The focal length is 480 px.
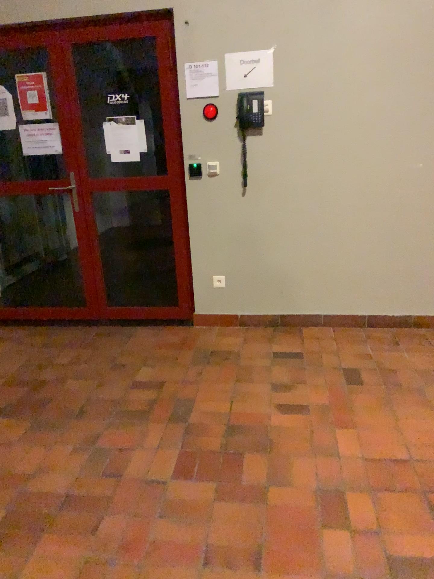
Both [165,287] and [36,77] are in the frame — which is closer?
[36,77]

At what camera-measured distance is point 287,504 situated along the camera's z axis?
6.07ft

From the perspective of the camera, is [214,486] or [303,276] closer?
[214,486]

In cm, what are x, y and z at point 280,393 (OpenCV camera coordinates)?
(35, 61, 262)

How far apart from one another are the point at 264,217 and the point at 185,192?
22.5 inches

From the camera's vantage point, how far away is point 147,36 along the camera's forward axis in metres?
3.09

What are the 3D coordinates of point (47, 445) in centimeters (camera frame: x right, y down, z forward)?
(-80, 77, 228)

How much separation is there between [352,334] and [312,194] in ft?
3.24

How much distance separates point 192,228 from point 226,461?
1741 mm

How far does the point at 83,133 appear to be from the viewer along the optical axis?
11.1 feet

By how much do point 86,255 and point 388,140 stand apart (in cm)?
227

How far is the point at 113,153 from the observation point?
11.1 ft

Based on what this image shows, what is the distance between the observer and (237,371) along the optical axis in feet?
9.50

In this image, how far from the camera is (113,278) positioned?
4.62 m

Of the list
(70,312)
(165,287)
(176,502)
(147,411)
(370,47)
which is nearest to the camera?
(176,502)

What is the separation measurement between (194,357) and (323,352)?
0.83 metres

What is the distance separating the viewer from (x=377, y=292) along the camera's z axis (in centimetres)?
333

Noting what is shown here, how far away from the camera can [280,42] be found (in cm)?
292

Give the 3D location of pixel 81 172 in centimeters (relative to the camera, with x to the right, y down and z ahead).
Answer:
(-97, -80, 345)

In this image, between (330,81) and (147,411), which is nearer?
(147,411)

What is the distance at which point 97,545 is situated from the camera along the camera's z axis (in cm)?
171

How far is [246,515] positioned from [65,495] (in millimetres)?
745

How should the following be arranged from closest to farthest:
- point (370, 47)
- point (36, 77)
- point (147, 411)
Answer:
1. point (147, 411)
2. point (370, 47)
3. point (36, 77)
